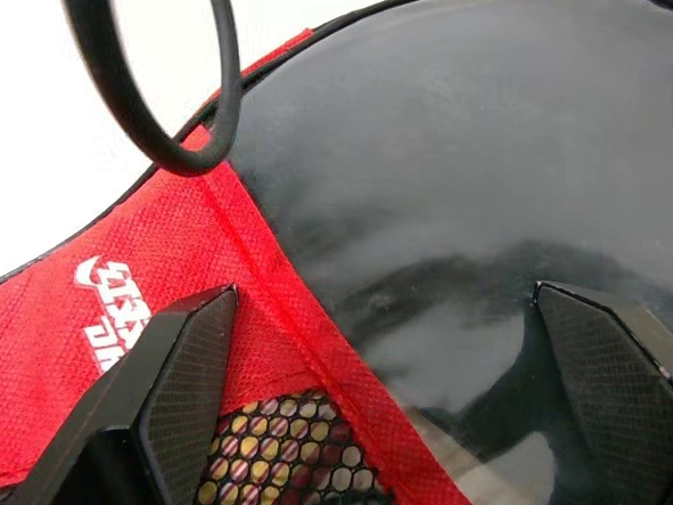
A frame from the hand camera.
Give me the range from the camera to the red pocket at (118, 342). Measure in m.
0.101 metres.
